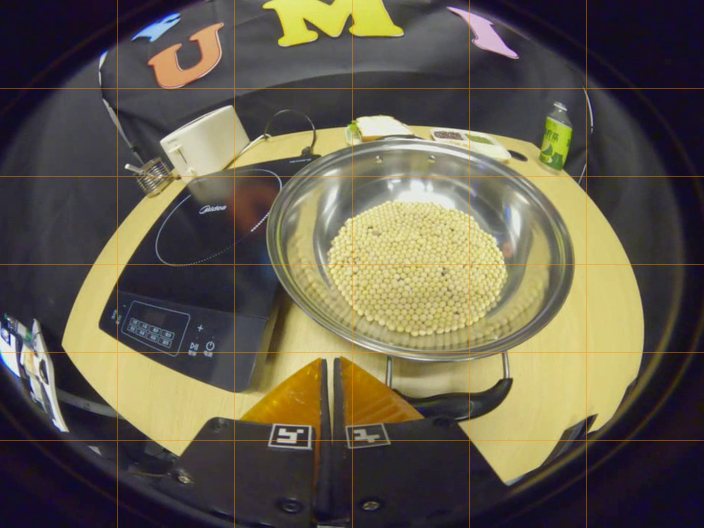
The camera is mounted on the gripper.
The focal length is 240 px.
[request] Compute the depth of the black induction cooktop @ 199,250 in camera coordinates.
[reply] Looks like 22.5 cm.
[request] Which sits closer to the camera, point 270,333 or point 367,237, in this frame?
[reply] It looks like point 270,333 is nearer.
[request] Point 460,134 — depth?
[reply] Estimated at 42.8 cm.
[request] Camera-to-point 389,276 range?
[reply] About 22.1 cm.
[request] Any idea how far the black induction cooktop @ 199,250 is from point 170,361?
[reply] My estimate is 14.2 cm.
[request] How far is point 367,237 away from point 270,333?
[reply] 14.7 cm
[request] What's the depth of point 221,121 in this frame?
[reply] Its depth is about 39.9 cm.
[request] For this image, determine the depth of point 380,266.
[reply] Somewhere near 22.8 cm.
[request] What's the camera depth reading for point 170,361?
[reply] Its depth is about 14.3 cm.
